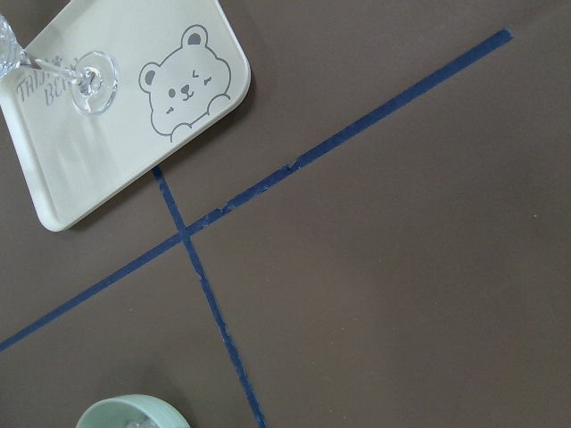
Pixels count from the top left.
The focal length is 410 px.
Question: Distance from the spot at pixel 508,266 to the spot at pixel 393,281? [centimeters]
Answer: Approximately 8.3 centimeters.

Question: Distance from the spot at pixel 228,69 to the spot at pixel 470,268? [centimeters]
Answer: Approximately 27.2 centimeters.

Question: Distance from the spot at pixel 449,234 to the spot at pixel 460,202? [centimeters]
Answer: Approximately 2.5 centimeters.

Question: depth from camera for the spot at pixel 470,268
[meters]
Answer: Maybe 0.305 meters.

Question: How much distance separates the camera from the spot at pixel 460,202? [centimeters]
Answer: It's about 30.8 centimeters away.

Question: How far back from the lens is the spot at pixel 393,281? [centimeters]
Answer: 32.8 centimeters.

